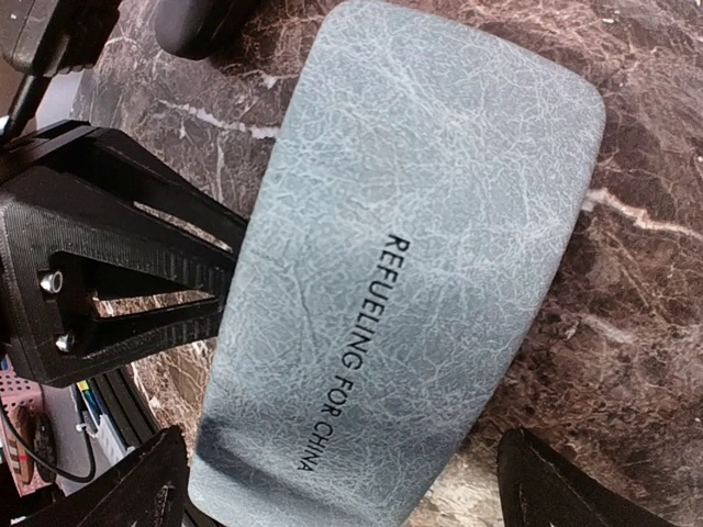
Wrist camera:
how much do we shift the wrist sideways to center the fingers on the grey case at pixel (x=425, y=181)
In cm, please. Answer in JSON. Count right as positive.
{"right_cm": 1.6}
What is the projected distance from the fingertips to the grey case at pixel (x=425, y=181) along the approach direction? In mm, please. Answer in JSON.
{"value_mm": 8}
